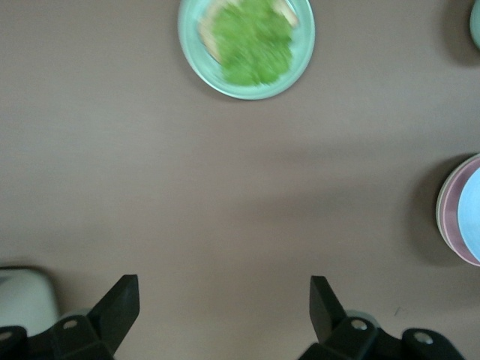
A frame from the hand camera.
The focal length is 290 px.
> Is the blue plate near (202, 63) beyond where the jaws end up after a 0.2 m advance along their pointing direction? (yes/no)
Yes
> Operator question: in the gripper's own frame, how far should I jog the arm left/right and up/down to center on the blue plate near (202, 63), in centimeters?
Left: 5.1 cm, up: 22.1 cm
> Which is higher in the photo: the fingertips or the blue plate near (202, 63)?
The blue plate near (202, 63)
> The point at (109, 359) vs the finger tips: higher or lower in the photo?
Lower
